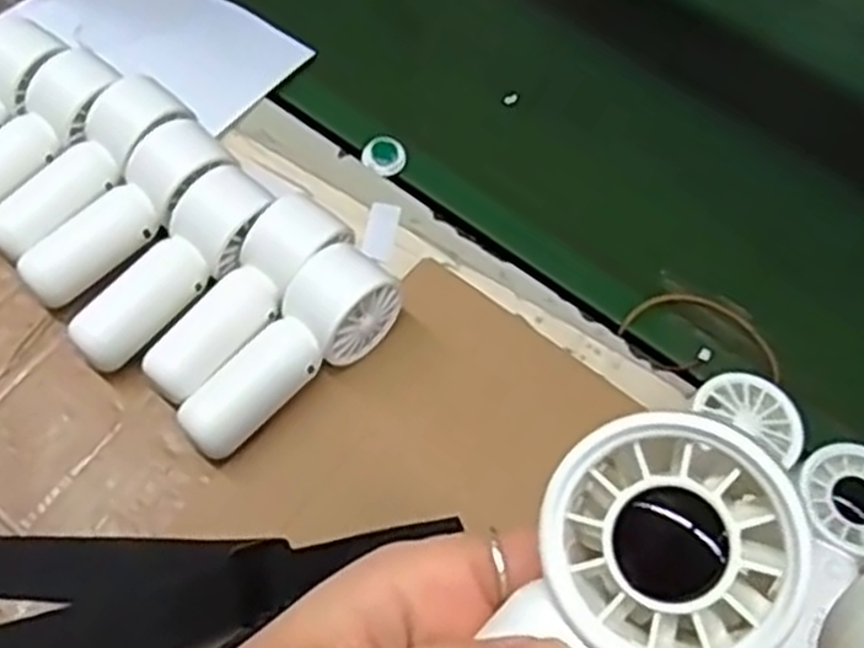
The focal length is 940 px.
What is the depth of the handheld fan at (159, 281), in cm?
43.2
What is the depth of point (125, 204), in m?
0.425
